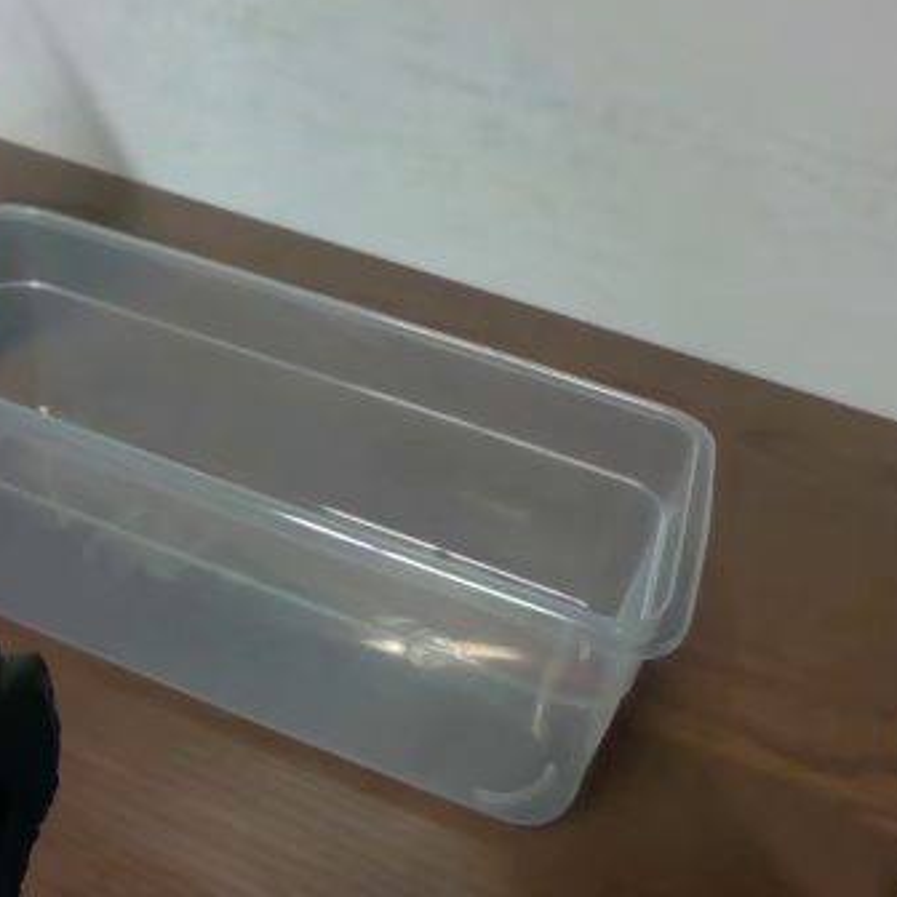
<question>What's the horizontal offset of the container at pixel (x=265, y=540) from the tool tip in this view?
(A) 6.1 cm right
(B) 6.1 cm left</question>
<answer>(B)</answer>
<question>What distance separates the container from the camera?
(A) 93.1 cm
(B) 47.5 cm
(C) 24.2 cm</question>
<answer>(C)</answer>
